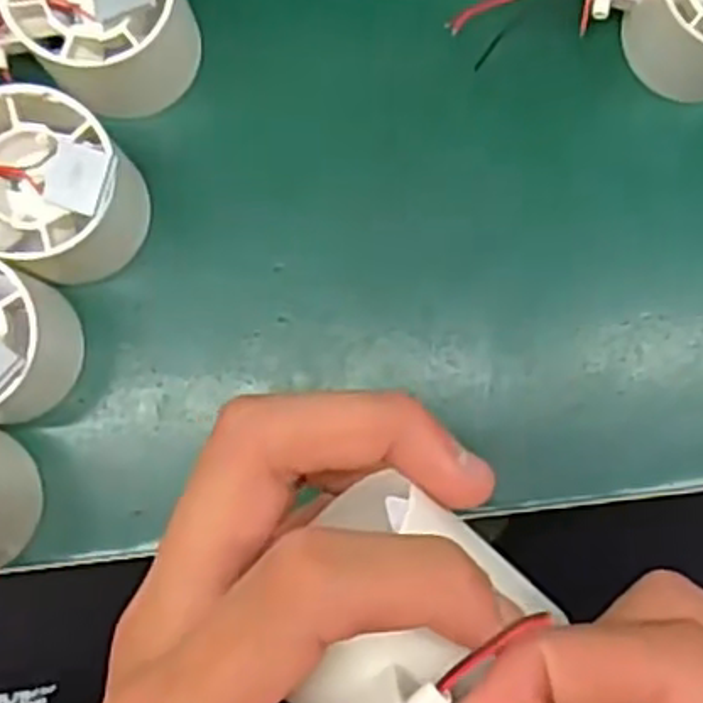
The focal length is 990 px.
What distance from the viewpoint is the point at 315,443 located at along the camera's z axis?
206 mm

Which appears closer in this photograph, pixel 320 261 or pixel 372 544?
pixel 372 544

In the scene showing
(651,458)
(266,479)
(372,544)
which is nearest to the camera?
(372,544)

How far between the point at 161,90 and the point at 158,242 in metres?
0.054

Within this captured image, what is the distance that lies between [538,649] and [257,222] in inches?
8.93

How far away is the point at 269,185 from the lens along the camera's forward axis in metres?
0.371

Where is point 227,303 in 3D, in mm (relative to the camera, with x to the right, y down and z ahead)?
(-44, -17, 369)

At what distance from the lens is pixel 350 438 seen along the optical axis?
206 millimetres

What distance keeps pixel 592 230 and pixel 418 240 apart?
67 mm

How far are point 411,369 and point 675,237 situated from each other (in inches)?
4.46

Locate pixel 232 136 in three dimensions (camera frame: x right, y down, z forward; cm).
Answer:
(-4.2, -7.8, 37.2)

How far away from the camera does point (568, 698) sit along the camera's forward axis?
17.6 cm

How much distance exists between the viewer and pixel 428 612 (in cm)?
18.5

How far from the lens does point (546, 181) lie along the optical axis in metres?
0.372

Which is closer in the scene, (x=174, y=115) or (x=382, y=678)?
(x=382, y=678)

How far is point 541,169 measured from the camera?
373 millimetres

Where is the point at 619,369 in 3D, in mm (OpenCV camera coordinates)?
(101, 7, 364)

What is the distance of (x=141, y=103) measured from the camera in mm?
368

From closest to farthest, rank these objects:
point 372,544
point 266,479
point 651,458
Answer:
point 372,544 → point 266,479 → point 651,458

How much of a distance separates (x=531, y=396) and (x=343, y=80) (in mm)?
136

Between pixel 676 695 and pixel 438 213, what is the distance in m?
0.235

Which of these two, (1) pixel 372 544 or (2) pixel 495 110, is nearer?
(1) pixel 372 544

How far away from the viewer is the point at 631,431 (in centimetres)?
36.1
